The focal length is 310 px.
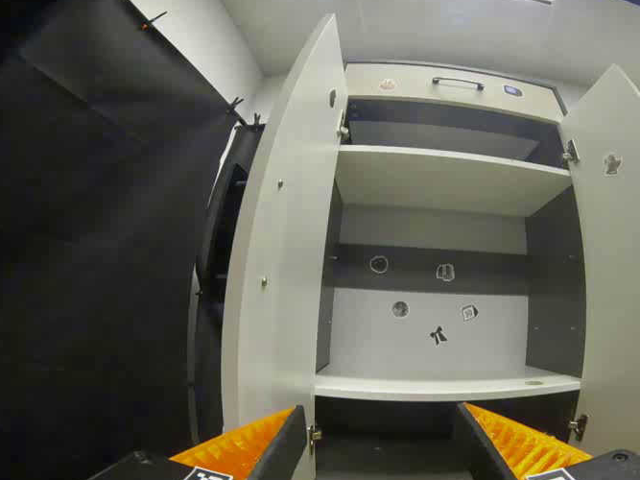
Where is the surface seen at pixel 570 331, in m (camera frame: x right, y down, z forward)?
(0.461, 0.187, 0.406)

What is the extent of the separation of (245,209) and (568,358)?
1.984 feet

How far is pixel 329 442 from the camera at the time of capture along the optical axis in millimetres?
513

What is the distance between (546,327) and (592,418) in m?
0.28

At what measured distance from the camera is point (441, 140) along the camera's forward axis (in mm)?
687

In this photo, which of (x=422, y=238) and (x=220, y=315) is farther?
(x=220, y=315)

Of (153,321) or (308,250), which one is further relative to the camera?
(153,321)

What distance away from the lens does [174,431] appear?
0.73 metres

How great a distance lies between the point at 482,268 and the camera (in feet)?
2.20

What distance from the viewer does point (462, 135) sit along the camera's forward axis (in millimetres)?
646

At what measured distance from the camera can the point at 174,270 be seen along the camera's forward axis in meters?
0.93

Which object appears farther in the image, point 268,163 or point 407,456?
point 407,456

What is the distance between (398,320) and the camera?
2.249 ft

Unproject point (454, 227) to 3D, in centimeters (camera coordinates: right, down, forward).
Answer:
(33.0, -4.2, 70.8)

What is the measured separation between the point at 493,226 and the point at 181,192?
0.99m

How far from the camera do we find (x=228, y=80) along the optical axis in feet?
6.41

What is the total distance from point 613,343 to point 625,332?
3.4cm

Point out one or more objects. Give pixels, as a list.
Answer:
- open shoe cabinet [442,386]
